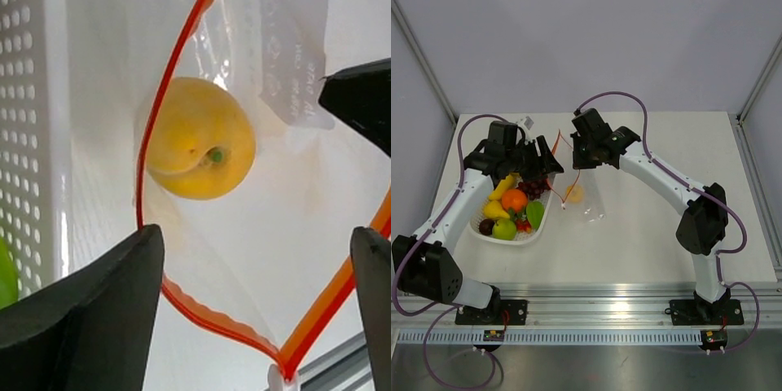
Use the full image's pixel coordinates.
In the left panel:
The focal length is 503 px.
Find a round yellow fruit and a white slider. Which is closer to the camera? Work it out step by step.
Round yellow fruit: at (198, 156), depth ≈ 30.0 cm
White slider: at (281, 381), depth ≈ 20.8 cm
Compare the depths: 20.8 < 30.0
Closer: white slider
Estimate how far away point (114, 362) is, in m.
0.100
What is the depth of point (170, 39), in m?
0.338
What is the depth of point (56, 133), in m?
0.222
